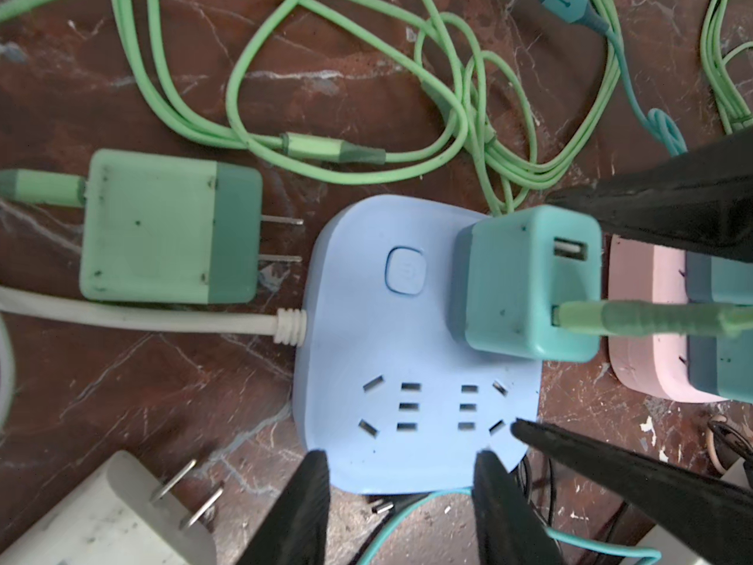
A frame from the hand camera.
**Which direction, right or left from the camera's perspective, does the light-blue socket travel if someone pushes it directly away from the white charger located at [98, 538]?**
right

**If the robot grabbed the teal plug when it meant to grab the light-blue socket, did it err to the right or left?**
right

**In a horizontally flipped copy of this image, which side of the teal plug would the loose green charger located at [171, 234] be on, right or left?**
right

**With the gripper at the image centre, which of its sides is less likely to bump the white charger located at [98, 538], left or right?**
right

